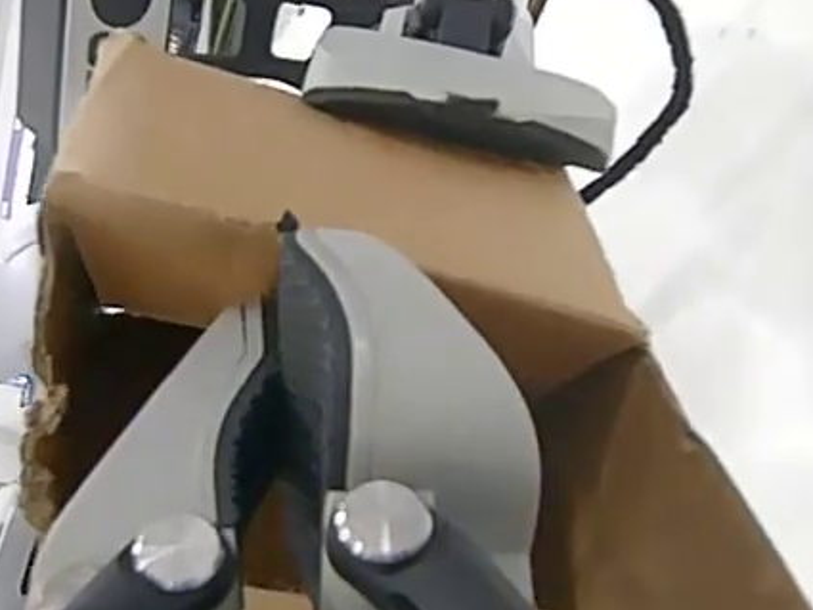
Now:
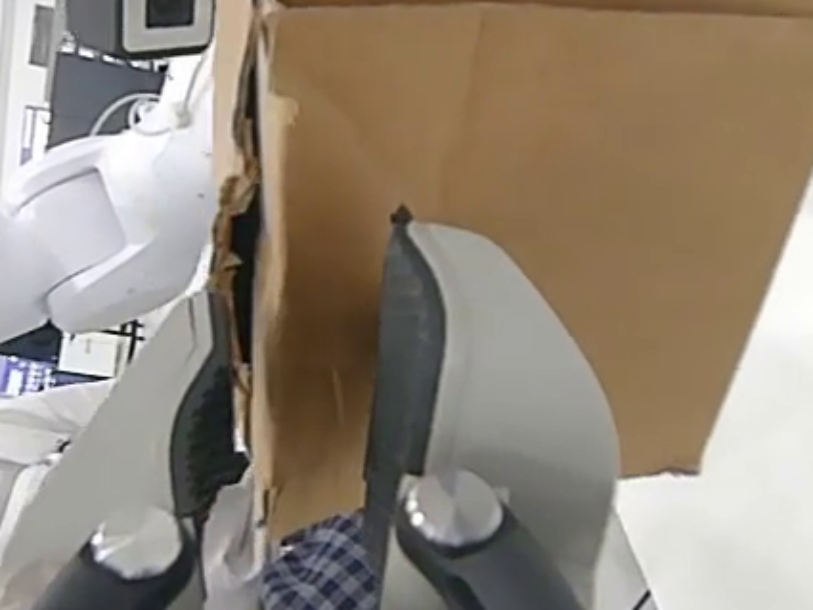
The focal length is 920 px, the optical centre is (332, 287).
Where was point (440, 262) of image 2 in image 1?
moved
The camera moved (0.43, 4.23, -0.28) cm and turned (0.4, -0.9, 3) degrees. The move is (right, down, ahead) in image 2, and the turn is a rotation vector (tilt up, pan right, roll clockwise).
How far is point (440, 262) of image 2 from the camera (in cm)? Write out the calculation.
In image 1: it moved, so can't triangulate
Depth ≈ 10.9 cm
